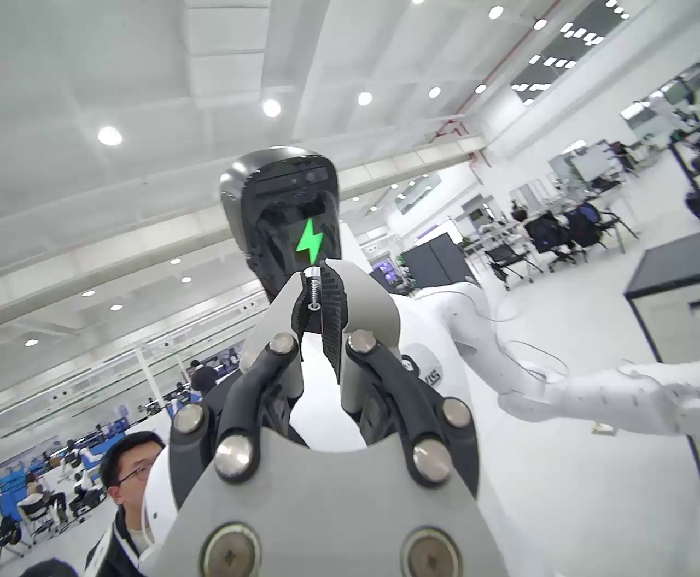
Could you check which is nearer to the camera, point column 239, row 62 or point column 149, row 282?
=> point column 239, row 62
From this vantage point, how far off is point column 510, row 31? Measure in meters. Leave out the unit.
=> 4.16
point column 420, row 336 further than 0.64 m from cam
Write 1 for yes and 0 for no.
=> 0
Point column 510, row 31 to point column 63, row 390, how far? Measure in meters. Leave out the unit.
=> 10.84
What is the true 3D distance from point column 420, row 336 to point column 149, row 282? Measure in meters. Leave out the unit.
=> 6.02
